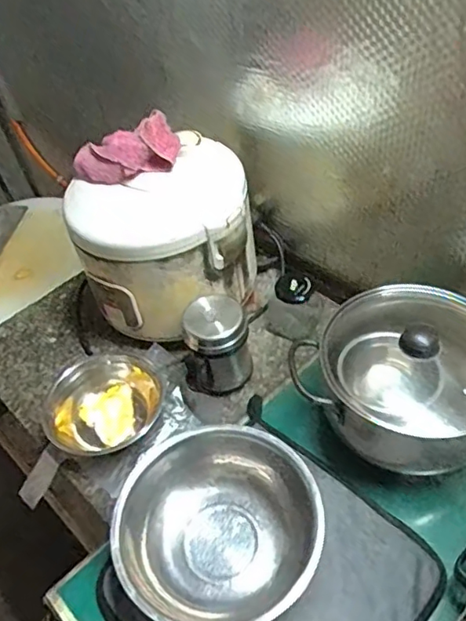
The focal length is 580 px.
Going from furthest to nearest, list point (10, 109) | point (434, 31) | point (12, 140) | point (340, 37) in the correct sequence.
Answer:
point (12, 140) > point (10, 109) > point (340, 37) > point (434, 31)

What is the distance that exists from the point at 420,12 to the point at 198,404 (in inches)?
21.78

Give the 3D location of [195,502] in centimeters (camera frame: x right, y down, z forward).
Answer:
(-4.4, 22.5, 68.2)

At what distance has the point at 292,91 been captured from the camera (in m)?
0.78

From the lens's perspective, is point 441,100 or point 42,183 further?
point 42,183

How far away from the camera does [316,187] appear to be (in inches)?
34.62

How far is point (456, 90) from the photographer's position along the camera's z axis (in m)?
0.59

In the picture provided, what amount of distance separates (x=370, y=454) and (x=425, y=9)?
486 mm

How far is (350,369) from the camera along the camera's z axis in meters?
0.77

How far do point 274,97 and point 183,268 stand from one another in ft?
0.91

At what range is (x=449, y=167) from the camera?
668 mm

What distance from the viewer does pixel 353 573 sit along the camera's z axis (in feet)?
2.04

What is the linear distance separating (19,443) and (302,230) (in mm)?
651

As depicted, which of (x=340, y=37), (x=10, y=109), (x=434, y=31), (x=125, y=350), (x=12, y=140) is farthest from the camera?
(x=12, y=140)

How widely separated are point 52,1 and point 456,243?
864 millimetres

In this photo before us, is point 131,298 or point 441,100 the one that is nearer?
point 441,100

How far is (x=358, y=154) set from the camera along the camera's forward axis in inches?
29.96

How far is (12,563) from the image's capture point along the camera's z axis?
59.49 inches

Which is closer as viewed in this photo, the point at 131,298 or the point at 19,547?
the point at 131,298

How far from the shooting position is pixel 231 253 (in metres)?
0.80

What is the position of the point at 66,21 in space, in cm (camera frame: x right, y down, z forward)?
(-33.4, -57.9, 114.8)

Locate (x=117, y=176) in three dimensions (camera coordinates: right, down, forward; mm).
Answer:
(-152, -176, 755)

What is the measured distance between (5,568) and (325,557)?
1.18m
